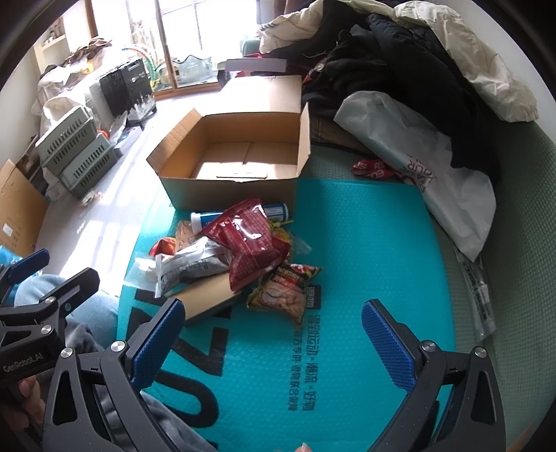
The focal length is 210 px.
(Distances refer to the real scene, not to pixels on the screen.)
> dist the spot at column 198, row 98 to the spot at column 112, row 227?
They're about 1493 millimetres apart.
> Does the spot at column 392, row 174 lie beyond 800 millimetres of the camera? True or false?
false
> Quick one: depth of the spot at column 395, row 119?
Estimated at 345 millimetres.
